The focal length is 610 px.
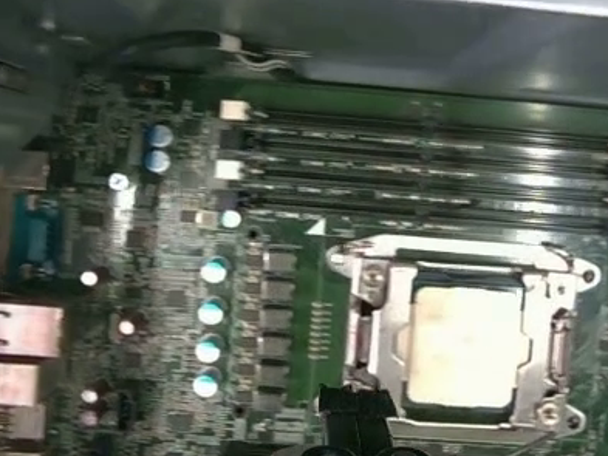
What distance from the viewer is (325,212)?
0.229 m

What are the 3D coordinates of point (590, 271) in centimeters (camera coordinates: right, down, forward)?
(11.0, 1.7, 23.3)

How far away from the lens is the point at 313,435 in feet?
0.782

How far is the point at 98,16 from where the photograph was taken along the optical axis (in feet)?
0.495

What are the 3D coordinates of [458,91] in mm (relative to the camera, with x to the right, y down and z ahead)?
(55, -48, 214)

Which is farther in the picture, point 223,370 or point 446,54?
point 223,370

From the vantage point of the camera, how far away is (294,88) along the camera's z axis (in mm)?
223

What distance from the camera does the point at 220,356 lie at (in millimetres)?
235

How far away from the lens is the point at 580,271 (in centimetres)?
23.1

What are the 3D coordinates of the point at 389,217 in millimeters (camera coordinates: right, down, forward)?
(32, -4, 230)

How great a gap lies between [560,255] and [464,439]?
7.9 cm

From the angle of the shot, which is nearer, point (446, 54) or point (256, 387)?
point (446, 54)

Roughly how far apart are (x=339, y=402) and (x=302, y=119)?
0.110 metres

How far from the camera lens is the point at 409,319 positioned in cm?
22.7

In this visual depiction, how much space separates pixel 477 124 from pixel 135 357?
0.510ft

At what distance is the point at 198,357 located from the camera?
0.233 m

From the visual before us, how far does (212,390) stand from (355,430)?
10.4 cm

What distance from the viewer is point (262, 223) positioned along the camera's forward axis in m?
0.231

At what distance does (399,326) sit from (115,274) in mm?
108

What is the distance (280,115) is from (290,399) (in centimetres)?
10.7

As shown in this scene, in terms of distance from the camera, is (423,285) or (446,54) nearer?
(446,54)
